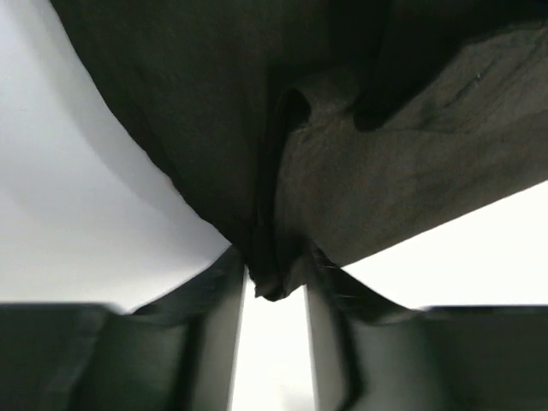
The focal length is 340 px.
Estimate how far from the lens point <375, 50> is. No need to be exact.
12cm.
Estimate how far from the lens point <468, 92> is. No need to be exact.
13cm.
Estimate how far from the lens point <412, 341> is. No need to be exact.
4cm.
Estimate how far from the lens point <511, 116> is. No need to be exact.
15cm.
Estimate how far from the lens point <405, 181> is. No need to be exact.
15cm.
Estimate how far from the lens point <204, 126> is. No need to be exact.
11cm.
